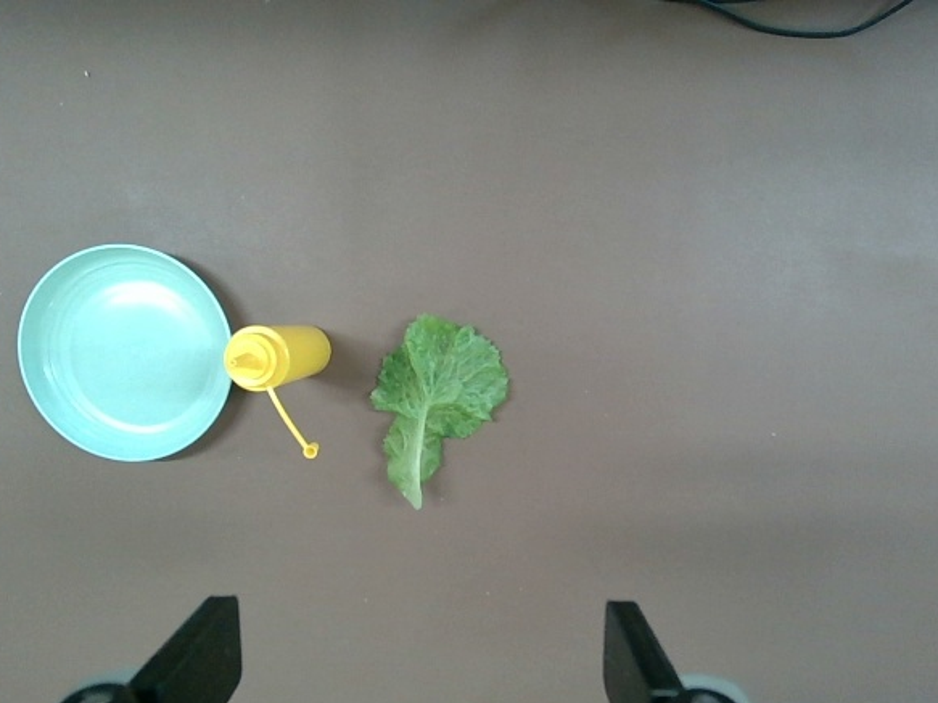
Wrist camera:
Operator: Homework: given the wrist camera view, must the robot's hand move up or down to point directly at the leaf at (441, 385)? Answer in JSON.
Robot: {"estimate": "up"}
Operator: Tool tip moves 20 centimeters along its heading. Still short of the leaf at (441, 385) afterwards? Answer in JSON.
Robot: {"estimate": true}
